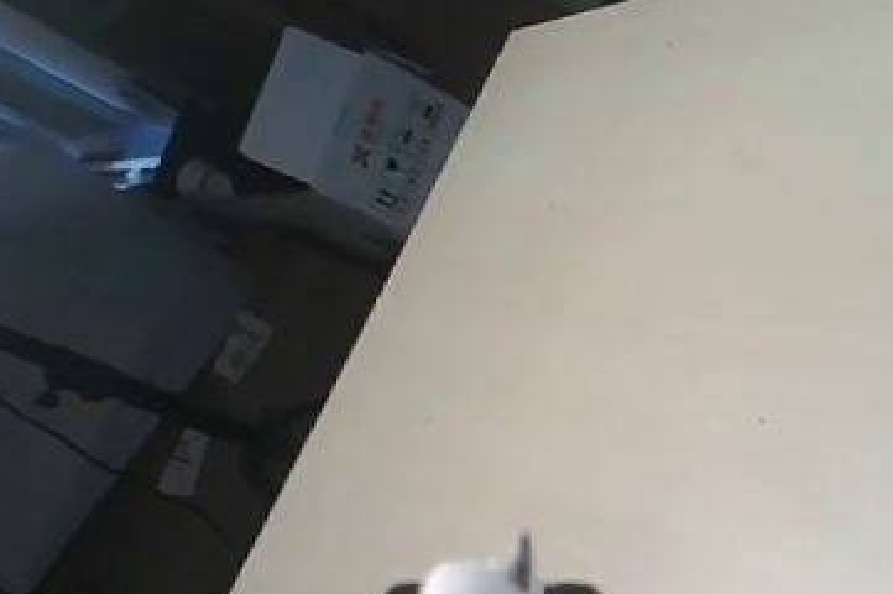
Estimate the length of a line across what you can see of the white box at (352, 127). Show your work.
True span ≈ 25.8 cm
Edges: (312, 227), (381, 58)
Span in the image = √((381 − 312)² + (227 − 58)²) = 183 px
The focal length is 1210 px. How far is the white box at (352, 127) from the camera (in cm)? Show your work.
Depth = focal length × true span ÷ span in the image = 1210 × 25.8 ÷ 183 = 170.6 cm
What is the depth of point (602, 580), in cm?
57.6
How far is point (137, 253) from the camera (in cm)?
191.4
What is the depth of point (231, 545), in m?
1.878
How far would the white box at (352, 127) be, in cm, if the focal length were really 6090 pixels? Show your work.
Depth = focal length × true span ÷ span in the image = 6090 × 25.8 ÷ 183 = 858.6 cm
